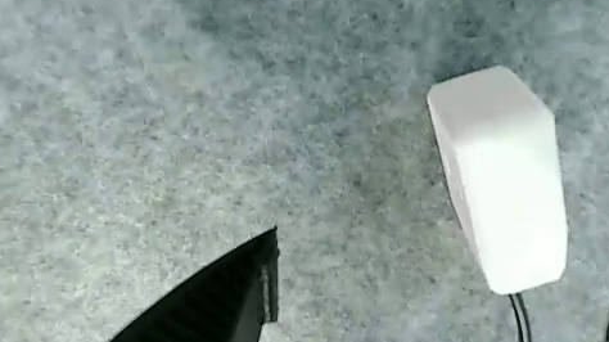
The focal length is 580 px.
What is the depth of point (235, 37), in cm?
13.2
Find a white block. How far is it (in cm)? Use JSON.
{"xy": [500, 180], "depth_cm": 11.6}
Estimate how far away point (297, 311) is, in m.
0.172
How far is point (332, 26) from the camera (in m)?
0.131
